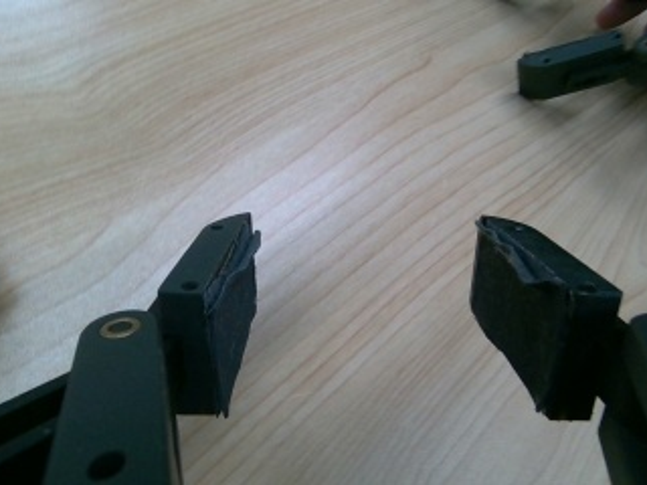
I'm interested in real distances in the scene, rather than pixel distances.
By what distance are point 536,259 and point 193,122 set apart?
0.119 m

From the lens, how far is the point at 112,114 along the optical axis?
0.143 meters

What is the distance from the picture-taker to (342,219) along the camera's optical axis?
155mm

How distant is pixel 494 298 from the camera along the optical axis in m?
0.092

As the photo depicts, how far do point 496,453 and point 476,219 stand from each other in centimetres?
8.3

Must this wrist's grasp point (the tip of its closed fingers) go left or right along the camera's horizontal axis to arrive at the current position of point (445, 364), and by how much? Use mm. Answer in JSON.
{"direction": "right", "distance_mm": 31}

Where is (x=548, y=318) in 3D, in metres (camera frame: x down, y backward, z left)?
(0.013, -0.073, -0.038)

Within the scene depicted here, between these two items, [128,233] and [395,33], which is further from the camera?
[395,33]

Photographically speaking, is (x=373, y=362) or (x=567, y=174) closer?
(x=373, y=362)

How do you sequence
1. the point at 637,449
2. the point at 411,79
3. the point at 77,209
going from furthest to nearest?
the point at 411,79
the point at 77,209
the point at 637,449

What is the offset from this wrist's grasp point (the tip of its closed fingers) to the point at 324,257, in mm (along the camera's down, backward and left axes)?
(-2, -33, 9)

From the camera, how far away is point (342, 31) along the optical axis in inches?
7.54

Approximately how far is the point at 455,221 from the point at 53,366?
140 millimetres

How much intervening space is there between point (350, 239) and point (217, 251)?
73 mm

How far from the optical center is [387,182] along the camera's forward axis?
0.547ft

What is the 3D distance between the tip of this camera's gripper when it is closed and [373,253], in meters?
0.040

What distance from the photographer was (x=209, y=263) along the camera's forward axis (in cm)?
8.1

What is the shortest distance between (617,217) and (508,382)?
0.346 ft

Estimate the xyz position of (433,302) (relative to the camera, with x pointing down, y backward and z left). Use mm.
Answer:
(21, -153, -38)

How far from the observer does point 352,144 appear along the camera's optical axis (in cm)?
16.9

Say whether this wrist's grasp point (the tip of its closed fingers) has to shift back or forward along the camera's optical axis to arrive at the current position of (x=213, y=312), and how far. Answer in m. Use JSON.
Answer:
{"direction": "back", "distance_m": 0.041}

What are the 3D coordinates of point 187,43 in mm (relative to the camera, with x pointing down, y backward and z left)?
(-75, -163, 51)

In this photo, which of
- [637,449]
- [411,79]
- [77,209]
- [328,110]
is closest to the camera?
[637,449]

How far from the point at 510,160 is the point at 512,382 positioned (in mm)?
96

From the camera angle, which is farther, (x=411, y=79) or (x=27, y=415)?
(x=411, y=79)

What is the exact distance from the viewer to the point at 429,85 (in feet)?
0.641

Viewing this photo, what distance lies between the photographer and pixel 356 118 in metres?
0.174
